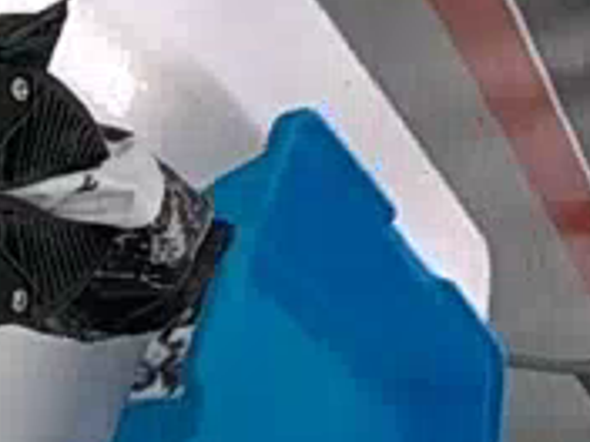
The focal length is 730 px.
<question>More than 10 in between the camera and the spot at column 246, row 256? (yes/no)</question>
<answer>yes</answer>
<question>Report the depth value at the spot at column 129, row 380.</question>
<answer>35.5 cm</answer>
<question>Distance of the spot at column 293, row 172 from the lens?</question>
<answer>40.5 cm</answer>
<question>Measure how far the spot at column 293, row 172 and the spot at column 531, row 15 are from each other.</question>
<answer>396.2 cm</answer>
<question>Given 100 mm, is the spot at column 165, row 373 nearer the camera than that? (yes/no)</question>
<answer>no</answer>
